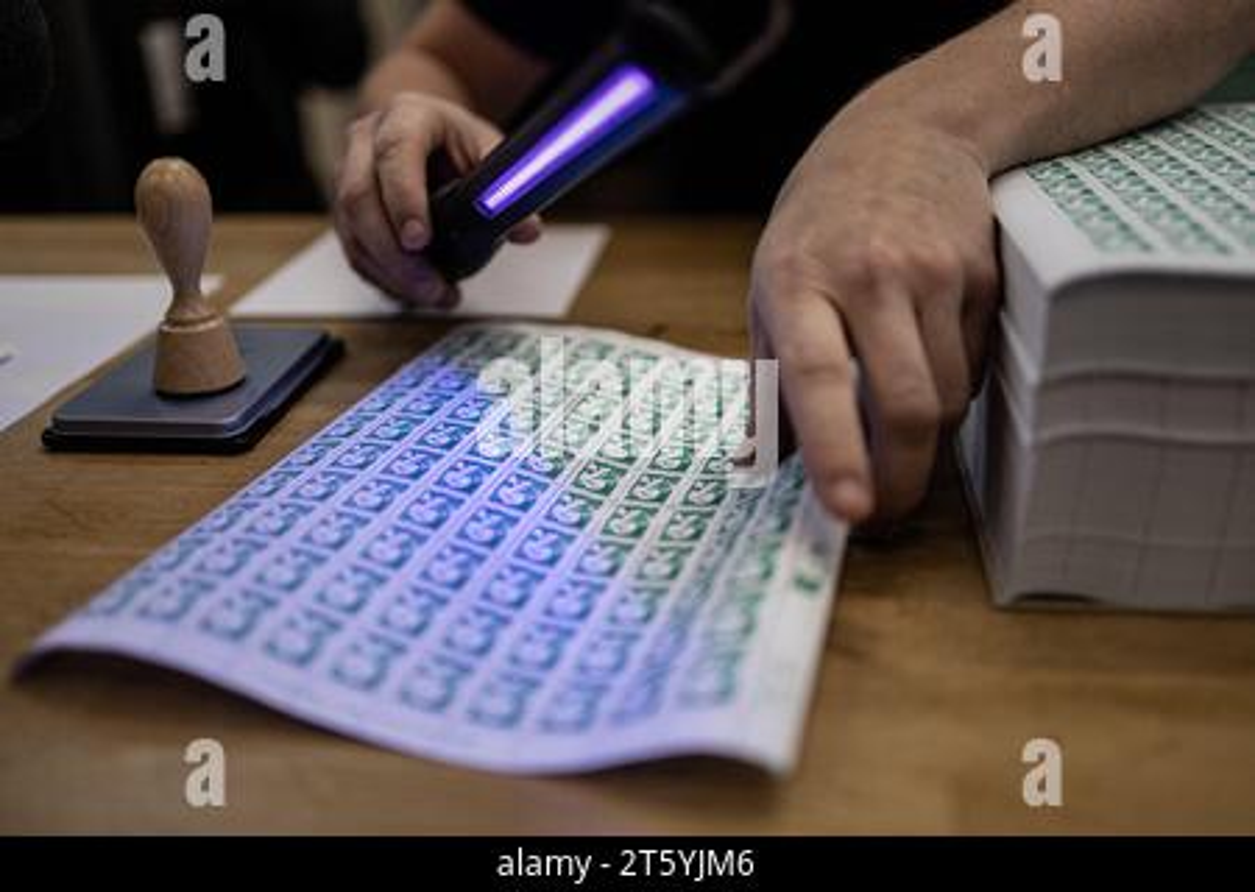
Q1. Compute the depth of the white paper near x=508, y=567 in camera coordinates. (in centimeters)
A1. 60.9

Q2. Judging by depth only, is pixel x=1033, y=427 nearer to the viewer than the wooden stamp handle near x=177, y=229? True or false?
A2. True

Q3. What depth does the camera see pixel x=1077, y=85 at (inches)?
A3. 28.4

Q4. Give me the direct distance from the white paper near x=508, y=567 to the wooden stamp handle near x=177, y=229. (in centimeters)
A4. 23.1

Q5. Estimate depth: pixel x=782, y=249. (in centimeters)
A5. 63.9

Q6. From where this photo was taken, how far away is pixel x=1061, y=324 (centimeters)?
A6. 56.4

